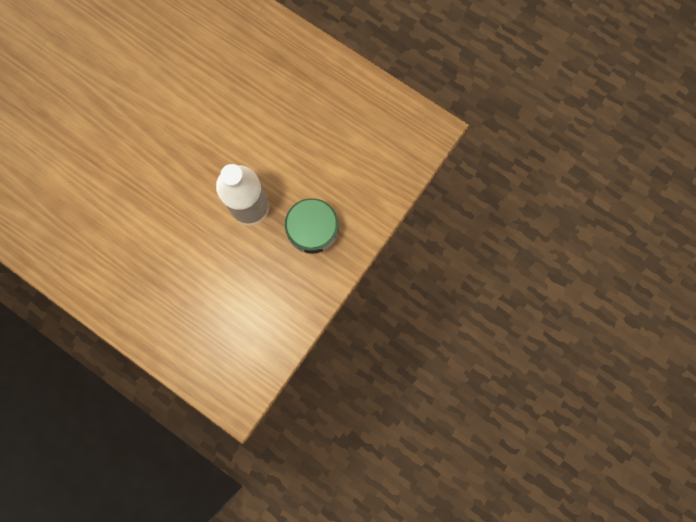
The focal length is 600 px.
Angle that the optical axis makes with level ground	79°
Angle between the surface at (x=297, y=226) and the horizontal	0°
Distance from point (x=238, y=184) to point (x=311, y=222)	15.4 cm
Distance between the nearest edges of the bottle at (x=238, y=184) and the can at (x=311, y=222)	3.5 cm
